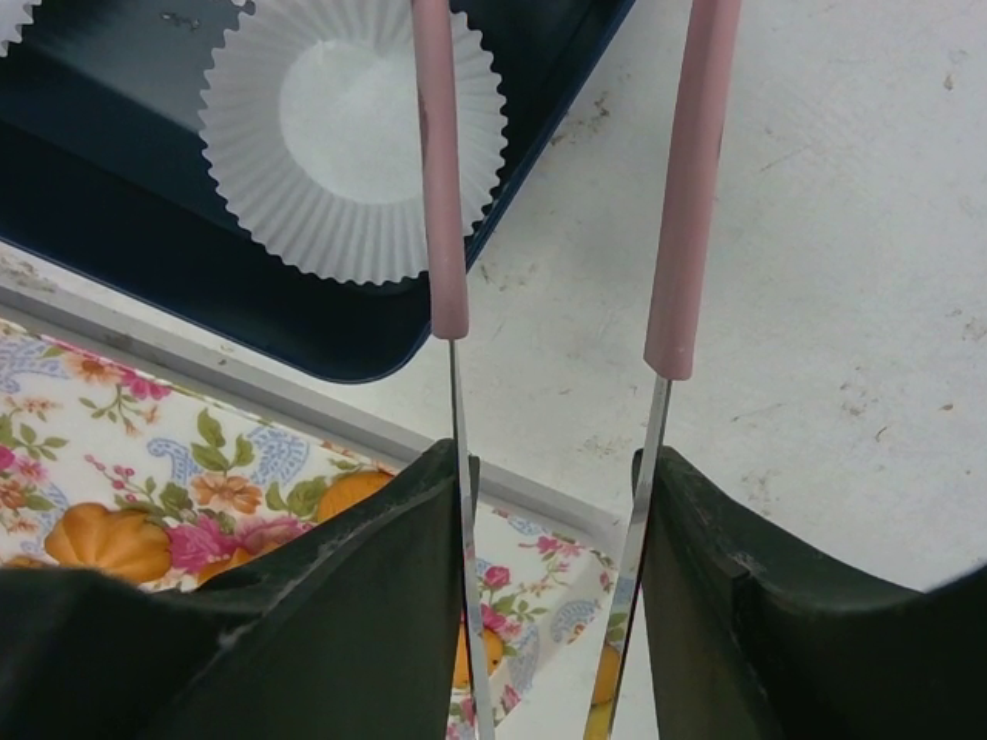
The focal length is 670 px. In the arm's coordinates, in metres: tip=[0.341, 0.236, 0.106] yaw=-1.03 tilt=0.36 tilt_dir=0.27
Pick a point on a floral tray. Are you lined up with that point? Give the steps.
Floral tray: at (64, 443)
Where the gripper would land: (528, 285)
Error right in the image ≈ -0.168 m
Error up in the image ≈ -0.052 m
Image right, in the arm's axes = (cos(yaw), sin(yaw)) = (cos(-1.03), sin(-1.03)) = (0.515, -0.857)
Image up, in the arm's axes = (-sin(yaw), cos(yaw)) = (0.857, 0.515)
Move = error right · image right + error up · image up = -0.168 · (0.515, -0.857) + (-0.052) · (0.857, 0.515) = (-0.131, 0.117) m
New position = tip + move = (0.341, 0.236) + (-0.131, 0.117) = (0.210, 0.353) m
Distance to move = √((-0.131)² + 0.117²) = 0.176 m
Lined up (within 0.02 m)? 0.176 ≥ 0.02, so no
